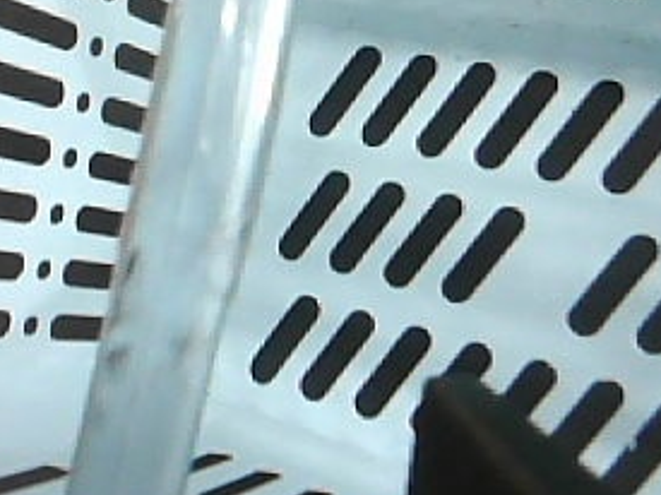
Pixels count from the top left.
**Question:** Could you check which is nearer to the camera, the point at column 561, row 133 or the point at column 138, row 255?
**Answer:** the point at column 138, row 255

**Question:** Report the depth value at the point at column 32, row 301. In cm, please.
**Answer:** 32.0 cm

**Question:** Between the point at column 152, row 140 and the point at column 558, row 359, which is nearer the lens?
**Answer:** the point at column 152, row 140

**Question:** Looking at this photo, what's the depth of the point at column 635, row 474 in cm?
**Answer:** 34.5 cm

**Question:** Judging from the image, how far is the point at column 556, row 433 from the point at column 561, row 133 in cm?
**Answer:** 8.5 cm

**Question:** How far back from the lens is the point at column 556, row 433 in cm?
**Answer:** 35.3 cm

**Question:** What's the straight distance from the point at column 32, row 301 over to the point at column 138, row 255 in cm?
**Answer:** 20.7 cm

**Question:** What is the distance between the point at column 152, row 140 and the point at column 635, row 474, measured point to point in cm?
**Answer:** 25.1 cm

